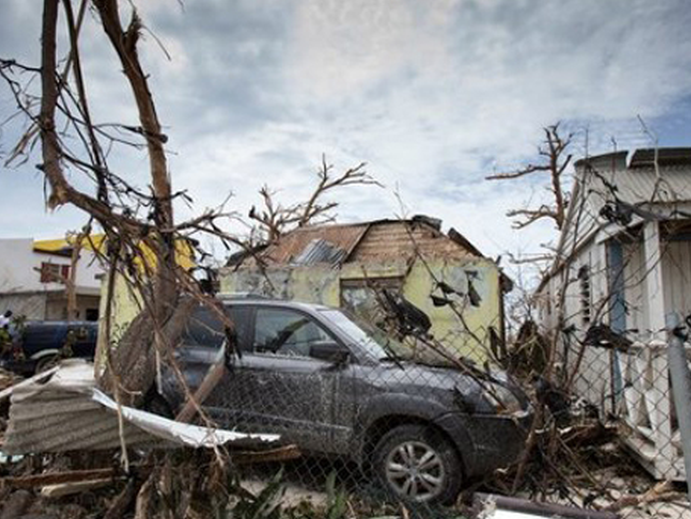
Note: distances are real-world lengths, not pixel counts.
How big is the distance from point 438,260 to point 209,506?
944cm

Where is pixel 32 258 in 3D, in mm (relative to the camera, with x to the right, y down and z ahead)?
(-20889, -39, 35852)

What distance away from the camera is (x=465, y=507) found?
3.41 metres

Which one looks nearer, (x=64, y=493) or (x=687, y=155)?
(x=64, y=493)

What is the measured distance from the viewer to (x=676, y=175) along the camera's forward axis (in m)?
8.39

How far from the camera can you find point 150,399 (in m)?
5.49

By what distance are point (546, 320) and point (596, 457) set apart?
9186mm

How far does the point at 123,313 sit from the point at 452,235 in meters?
10.3

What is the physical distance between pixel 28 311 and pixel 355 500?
31076mm

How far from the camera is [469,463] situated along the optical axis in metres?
4.35

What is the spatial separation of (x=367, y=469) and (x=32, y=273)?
37115 mm

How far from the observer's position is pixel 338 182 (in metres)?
17.0

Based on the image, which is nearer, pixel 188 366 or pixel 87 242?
pixel 87 242

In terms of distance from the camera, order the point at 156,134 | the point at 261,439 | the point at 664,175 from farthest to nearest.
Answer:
the point at 664,175 > the point at 156,134 > the point at 261,439

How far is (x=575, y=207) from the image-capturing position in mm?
11386

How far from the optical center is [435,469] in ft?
14.6

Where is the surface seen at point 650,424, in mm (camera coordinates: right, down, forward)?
(3363, 1814, 5978)

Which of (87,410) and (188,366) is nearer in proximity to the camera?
(87,410)

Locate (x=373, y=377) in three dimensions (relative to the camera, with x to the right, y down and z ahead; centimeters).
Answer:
(25, 106, 488)

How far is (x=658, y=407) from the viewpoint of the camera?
529cm

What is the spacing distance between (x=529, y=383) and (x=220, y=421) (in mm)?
3370

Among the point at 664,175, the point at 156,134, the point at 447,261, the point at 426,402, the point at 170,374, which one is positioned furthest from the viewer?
the point at 447,261

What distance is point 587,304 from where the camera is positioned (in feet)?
32.4
